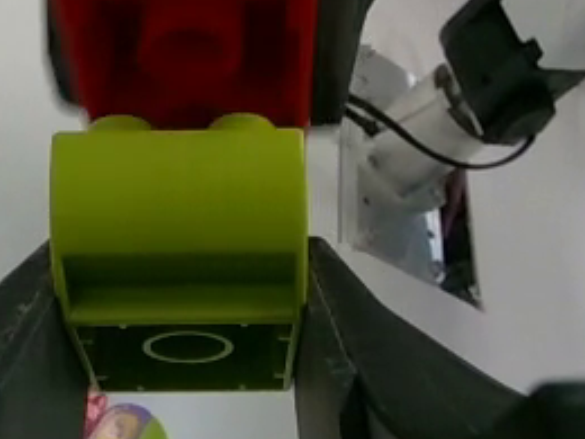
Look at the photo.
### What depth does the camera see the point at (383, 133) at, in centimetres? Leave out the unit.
63.4

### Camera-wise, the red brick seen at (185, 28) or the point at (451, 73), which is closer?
red brick seen at (185, 28)

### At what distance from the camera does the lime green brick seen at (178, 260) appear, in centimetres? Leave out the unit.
11.4

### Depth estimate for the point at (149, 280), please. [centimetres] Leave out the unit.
11.8

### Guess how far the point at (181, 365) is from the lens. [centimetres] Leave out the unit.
13.6

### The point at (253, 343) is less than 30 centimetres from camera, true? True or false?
True.

